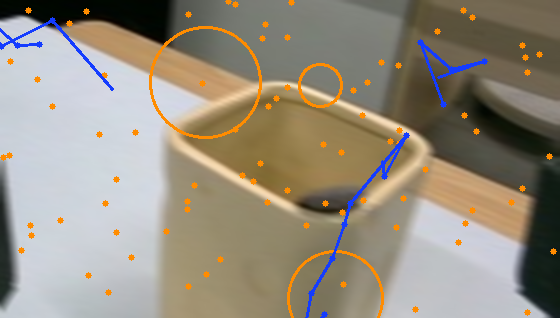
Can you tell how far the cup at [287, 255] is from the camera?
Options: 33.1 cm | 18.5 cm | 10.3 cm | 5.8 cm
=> 18.5 cm
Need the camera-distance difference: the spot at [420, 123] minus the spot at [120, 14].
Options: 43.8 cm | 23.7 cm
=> 23.7 cm
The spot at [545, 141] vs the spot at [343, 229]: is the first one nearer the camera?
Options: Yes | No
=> No
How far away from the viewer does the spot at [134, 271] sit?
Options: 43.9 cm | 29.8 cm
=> 29.8 cm
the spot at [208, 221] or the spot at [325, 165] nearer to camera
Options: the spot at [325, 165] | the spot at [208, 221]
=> the spot at [208, 221]
